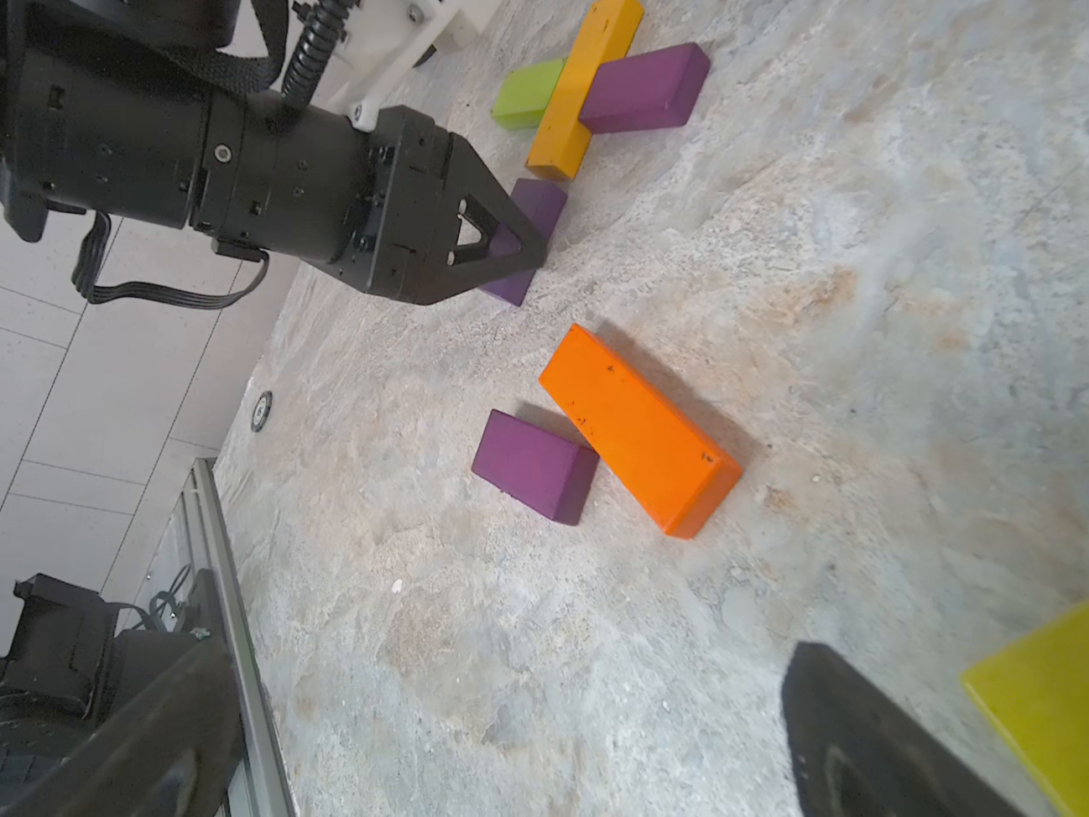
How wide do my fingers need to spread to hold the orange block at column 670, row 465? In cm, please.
Approx. 3.0 cm.
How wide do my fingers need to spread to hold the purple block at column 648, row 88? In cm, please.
Approx. 3.5 cm.
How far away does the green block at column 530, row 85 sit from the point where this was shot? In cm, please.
Approx. 34.0 cm.
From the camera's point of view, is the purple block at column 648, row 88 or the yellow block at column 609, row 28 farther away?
The yellow block.
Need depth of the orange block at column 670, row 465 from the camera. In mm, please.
Approx. 184 mm.
